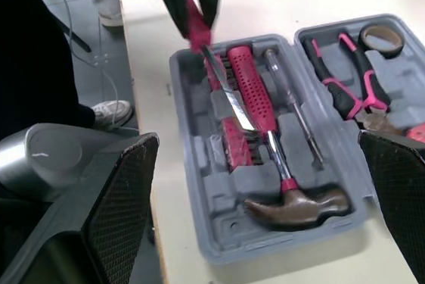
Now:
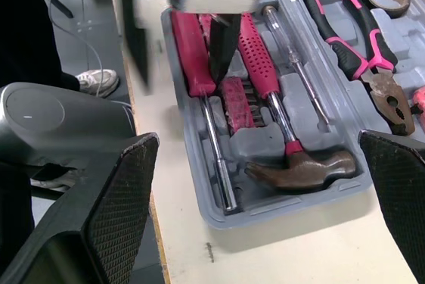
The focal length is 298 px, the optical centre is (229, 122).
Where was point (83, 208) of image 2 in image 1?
on the gripper
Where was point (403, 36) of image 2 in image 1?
[397, 76]
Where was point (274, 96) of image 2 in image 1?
[272, 135]
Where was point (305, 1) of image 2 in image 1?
[303, 44]
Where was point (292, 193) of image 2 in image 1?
[286, 230]
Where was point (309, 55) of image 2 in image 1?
[306, 96]
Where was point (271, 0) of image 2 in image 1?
[272, 44]
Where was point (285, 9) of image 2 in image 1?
[284, 52]
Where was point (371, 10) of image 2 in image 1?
[366, 52]
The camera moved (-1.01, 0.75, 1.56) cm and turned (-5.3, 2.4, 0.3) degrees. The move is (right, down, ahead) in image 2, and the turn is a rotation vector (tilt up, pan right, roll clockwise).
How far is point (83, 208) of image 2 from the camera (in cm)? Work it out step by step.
Match in image 1: it moves with the camera, so can't triangulate
Depth by eye ≈ 6.0 cm
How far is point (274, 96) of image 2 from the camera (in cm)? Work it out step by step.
Match in image 1: (272, 135)
Lens distortion: small
Corrected for the turn = (272, 135) rotated by (5.3, -2.4, -0.3) degrees = (259, 107)
Shift in x = 259 - 274 = -15 px
Pixels from centre = 259 - 229 = 30 px
Depth = (focal length × move right - pixels from centre × move ahead) / shift = (298 × (-1.01) - 30 × 1.56) / (-15) = (-300.98 - 46.8) / (-15) = -347.78 / (-15) = 23.2 cm
